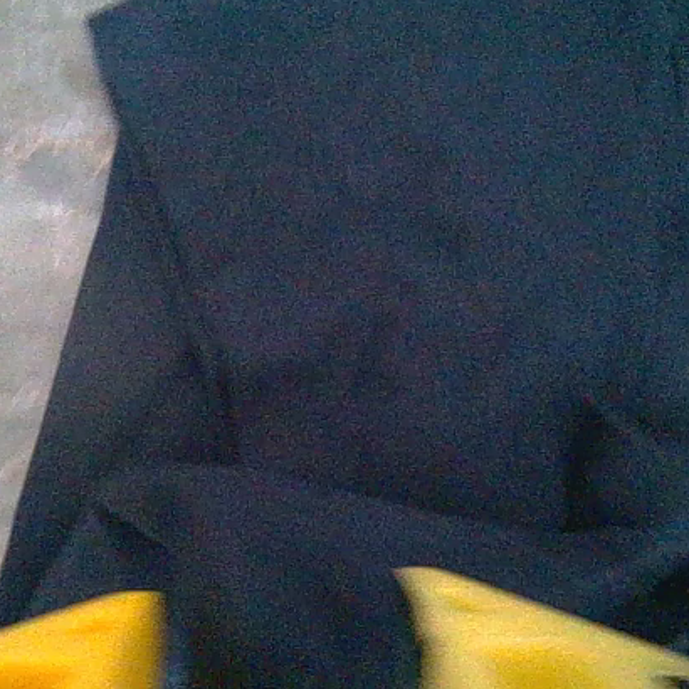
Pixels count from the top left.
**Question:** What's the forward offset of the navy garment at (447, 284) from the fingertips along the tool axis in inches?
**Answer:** About 4.9 inches, forward only.

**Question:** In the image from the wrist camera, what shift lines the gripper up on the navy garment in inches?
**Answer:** Shift 2.1 inches right and 0.2 inches up.

